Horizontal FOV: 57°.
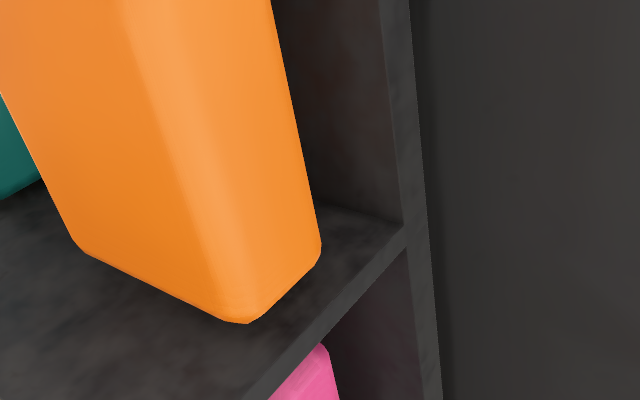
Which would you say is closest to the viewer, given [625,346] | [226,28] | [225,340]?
[226,28]

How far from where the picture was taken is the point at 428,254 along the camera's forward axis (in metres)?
0.721

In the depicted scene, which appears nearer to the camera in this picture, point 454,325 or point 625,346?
point 625,346

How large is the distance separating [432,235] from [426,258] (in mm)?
96

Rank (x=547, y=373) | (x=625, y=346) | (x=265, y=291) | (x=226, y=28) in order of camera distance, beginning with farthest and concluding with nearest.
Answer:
(x=547, y=373) → (x=625, y=346) → (x=265, y=291) → (x=226, y=28)

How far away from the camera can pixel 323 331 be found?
57.0cm

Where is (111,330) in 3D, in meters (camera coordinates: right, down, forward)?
(-0.208, 0.130, 0.590)

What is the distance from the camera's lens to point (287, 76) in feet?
2.109

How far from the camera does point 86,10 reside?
38.2 centimetres

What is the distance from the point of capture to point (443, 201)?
764mm

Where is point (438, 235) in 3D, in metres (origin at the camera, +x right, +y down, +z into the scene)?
(0.161, 0.048, 0.802)

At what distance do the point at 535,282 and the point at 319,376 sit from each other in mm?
299

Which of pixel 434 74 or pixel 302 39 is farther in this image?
pixel 434 74

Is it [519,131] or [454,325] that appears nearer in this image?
[519,131]

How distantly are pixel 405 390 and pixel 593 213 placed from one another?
36.2cm

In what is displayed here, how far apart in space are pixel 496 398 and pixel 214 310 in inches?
22.94

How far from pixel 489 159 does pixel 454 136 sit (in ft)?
0.160

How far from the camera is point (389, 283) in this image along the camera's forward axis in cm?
72.5

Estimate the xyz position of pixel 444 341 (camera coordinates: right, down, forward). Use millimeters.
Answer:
(193, 219, 915)

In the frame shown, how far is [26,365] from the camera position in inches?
22.38

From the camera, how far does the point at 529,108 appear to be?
622mm

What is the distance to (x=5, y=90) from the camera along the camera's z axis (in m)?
0.530

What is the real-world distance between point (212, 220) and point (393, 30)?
252mm
